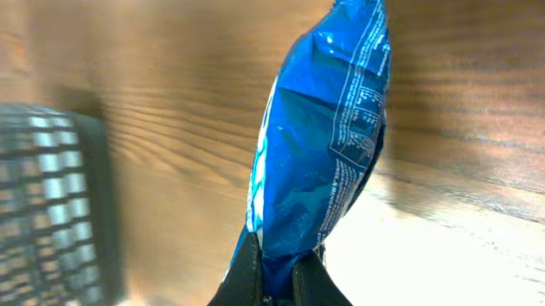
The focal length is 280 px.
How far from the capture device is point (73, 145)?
0.364m

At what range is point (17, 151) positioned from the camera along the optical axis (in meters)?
0.315

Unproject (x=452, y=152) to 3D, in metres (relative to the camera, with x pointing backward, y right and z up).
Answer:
(-0.144, 0.093, 0.000)

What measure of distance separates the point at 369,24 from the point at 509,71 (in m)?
0.094

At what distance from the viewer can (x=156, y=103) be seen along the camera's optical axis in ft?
1.005

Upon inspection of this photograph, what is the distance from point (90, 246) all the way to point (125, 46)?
0.287 meters

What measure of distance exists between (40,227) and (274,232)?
0.404m

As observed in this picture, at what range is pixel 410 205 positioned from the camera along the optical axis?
162mm

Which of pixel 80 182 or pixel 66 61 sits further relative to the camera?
pixel 66 61

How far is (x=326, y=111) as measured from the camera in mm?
75

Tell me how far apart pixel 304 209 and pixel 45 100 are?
2.275ft

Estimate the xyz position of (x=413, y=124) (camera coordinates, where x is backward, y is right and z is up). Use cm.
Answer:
(-15.3, 7.7, 1.6)

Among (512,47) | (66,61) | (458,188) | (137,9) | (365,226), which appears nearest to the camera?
(512,47)

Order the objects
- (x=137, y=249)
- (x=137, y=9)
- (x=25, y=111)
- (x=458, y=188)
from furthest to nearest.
(x=137, y=249) → (x=25, y=111) → (x=137, y=9) → (x=458, y=188)

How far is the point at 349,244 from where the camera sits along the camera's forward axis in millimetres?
191

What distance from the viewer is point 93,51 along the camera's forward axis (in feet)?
1.251

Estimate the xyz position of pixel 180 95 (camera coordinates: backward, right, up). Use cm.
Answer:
(-27.7, -9.1, 5.7)

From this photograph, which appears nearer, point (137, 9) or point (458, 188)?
point (458, 188)

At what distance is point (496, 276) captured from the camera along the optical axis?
0.467ft

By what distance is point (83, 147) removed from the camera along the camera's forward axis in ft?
1.227

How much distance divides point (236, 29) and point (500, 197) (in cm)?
19.9

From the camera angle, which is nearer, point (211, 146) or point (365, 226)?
point (365, 226)

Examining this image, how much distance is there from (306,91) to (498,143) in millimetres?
113
